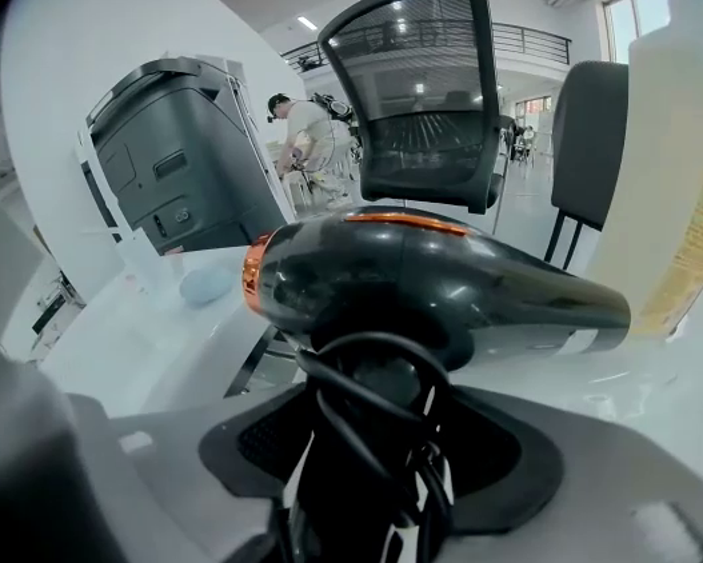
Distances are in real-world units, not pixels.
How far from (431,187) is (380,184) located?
0.186 metres

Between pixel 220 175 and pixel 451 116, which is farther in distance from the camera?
pixel 220 175

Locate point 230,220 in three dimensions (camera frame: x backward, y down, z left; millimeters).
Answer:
(-633, -207, 420)

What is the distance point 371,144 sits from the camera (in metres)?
0.628

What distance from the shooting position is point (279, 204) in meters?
0.938

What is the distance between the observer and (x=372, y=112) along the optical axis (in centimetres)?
52.8

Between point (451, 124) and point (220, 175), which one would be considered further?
point (220, 175)

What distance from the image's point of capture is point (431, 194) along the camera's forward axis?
1.769 feet

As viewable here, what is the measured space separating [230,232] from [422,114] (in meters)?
0.708

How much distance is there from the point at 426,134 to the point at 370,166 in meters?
0.235

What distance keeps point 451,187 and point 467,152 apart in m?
0.109

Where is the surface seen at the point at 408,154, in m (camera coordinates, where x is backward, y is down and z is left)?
(-0.556, -0.404, -0.173)

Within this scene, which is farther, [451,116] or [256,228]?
[256,228]

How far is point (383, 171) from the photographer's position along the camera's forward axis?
63.7 cm

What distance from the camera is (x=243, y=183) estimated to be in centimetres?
66.7

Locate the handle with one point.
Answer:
[346,504]

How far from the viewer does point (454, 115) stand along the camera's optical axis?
0.398 meters

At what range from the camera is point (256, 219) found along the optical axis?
73.8cm
